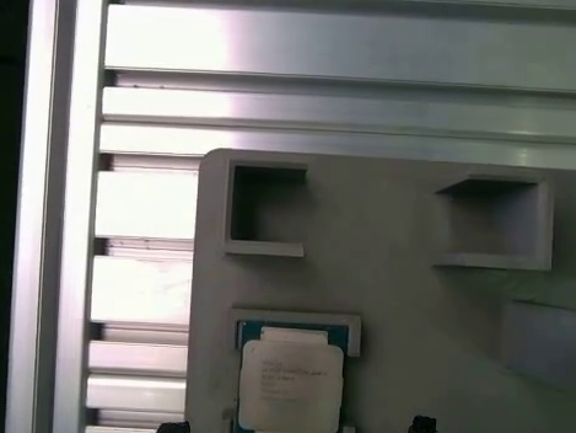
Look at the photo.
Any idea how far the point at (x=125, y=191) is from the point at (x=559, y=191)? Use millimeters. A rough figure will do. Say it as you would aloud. two hundred one millimetres
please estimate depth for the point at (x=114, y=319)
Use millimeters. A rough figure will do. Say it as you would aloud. two hundred twenty-three millimetres
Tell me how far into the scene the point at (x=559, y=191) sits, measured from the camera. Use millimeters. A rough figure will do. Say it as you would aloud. two hundred twenty-nine millimetres
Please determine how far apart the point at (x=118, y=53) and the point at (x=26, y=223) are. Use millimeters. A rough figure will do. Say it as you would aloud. ninety-one millimetres
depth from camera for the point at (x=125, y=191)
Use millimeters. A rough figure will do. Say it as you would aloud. two hundred twenty-eight millimetres
